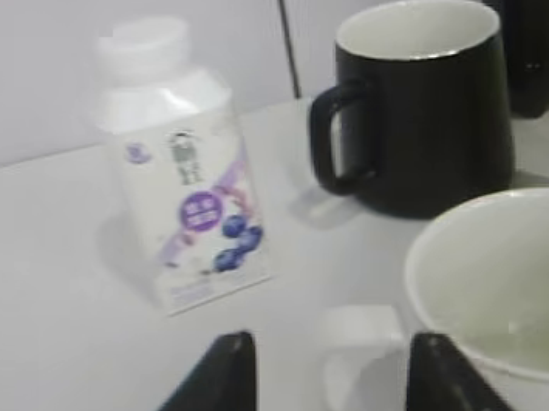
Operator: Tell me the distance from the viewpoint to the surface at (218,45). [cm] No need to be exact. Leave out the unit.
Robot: 50
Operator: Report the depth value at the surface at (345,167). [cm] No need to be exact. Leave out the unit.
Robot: 38
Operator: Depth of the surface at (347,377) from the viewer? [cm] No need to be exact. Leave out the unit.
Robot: 30
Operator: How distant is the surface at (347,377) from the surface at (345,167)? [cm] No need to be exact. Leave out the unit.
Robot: 12
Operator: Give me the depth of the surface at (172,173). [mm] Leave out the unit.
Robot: 314
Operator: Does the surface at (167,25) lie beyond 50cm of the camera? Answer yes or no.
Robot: no
